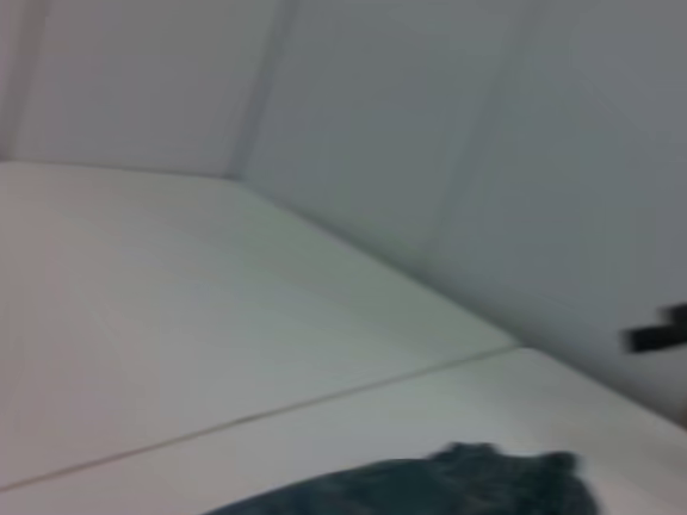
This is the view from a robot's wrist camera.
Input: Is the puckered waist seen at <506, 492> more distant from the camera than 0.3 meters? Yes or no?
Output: yes
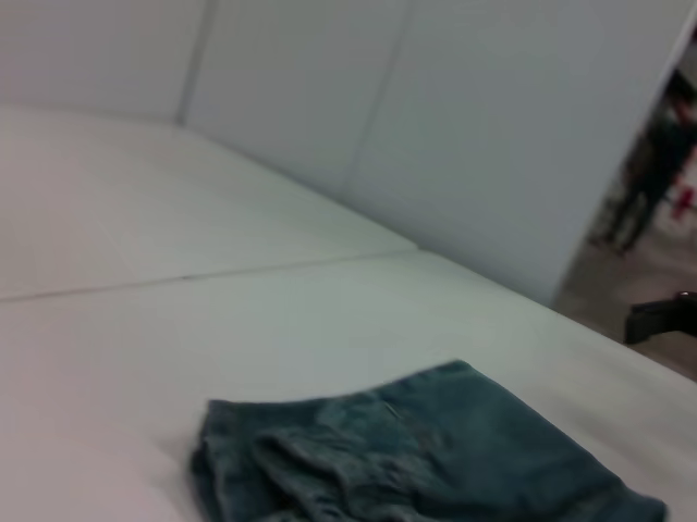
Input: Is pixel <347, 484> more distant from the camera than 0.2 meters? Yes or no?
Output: yes
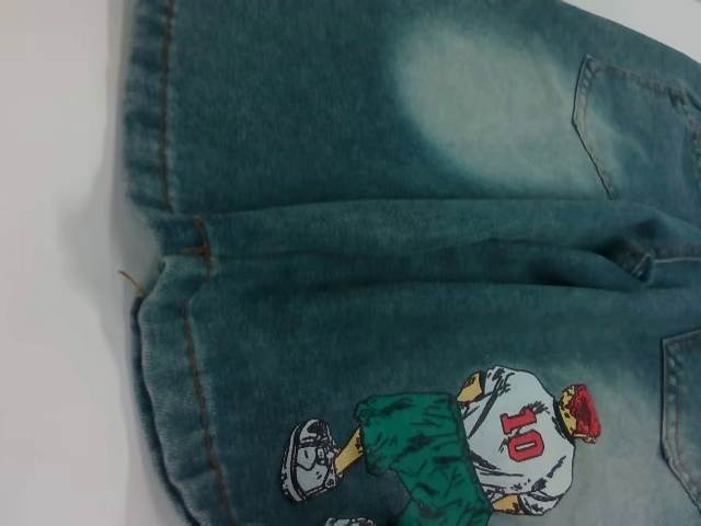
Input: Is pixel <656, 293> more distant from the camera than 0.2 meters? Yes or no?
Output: yes
